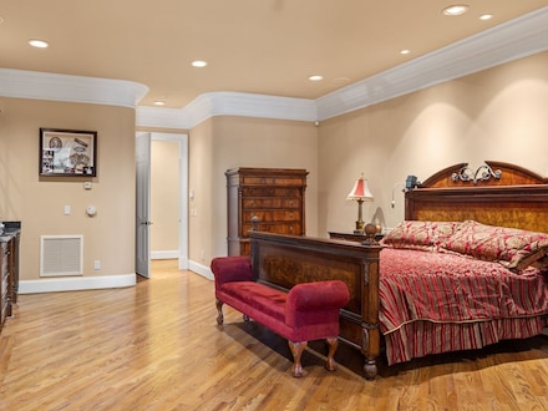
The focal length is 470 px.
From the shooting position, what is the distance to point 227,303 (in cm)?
419

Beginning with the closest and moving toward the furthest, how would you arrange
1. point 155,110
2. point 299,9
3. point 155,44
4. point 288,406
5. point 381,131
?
point 288,406
point 299,9
point 155,44
point 381,131
point 155,110

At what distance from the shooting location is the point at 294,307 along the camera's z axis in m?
3.05

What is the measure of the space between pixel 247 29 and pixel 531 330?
3.44 m

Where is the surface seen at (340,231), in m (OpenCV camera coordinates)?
(0.95, 0.37, 6.80)

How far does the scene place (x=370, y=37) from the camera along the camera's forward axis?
4.57m

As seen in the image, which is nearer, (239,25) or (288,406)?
(288,406)

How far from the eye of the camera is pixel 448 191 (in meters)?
4.94

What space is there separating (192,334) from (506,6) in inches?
148

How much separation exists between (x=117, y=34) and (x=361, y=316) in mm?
3298

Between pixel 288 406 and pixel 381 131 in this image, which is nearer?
pixel 288 406

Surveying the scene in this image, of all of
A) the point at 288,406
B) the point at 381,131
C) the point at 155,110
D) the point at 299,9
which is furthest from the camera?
the point at 155,110

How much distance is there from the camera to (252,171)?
6.44 m

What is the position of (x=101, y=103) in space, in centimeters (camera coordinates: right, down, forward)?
(-226, -133, 599)

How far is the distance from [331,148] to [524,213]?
320 cm

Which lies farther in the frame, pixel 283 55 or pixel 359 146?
pixel 359 146

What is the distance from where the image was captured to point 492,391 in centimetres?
294

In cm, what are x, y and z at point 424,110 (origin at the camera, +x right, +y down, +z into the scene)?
(169, -108, 542)

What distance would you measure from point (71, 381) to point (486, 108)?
4.33 meters

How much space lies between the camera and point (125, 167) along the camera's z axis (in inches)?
242

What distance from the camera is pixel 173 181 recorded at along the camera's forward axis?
31.6 ft

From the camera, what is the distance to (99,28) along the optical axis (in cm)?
413

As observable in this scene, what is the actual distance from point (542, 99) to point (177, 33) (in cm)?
328
